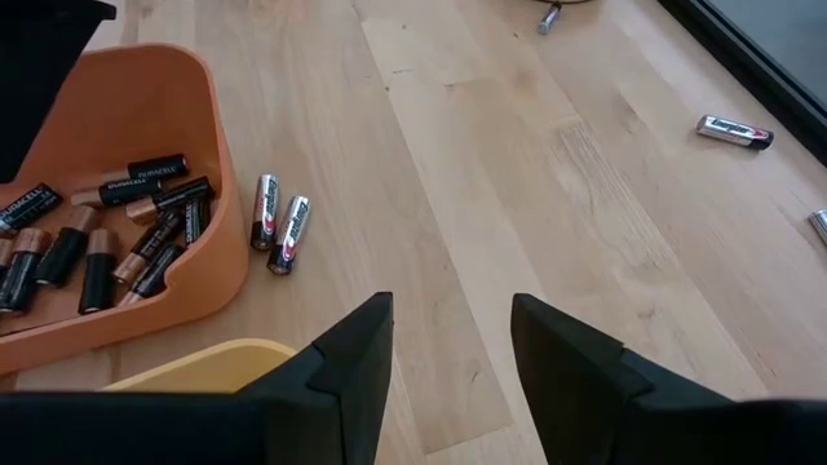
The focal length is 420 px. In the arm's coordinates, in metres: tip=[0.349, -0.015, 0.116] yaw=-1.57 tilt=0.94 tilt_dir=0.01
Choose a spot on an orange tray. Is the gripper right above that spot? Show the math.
Orange tray: pixel (133, 114)
Where the gripper would land: (439, 402)
Offset right in the image ~ -0.182 m
Offset up in the image ~ 0.149 m
Image right, in the arm's axes = (cos(yaw), sin(yaw)) = (cos(-1.57), sin(-1.57)) = (0.001, -1.000)
Image up, in the arm's axes = (-sin(yaw), cos(yaw)) = (1.000, 0.001)
Move = offset right * image right + offset up * image up = -0.182 * (0.001, -1.000) + 0.149 * (1.000, 0.001) = (0.149, 0.182) m
Goal = tip + move = (0.349, -0.015) + (0.149, 0.182) = (0.498, 0.167) m
Distance to move = sqrt(0.149**2 + 0.182**2) = 0.235 m
Lined up (within 0.02 m)? 0.235 >= 0.02, so no
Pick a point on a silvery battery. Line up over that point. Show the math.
Silvery battery: pixel (262, 233)
Where the gripper would land: (439, 402)
Offset right in the image ~ -0.104 m
Offset up in the image ~ 0.090 m
Image right, in the arm's axes = (cos(yaw), sin(yaw)) = (cos(-1.57), sin(-1.57)) = (0.001, -1.000)
Image up, in the arm's axes = (-sin(yaw), cos(yaw)) = (1.000, 0.001)
Move = offset right * image right + offset up * image up = -0.104 * (0.001, -1.000) + 0.090 * (1.000, 0.001) = (0.090, 0.104) m
Goal = tip + move = (0.349, -0.015) + (0.090, 0.104) = (0.439, 0.089) m
Distance to move = sqrt(0.090**2 + 0.104**2) = 0.138 m
Lined up before the move (within 0.02 m)? 0.138 >= 0.02, so no
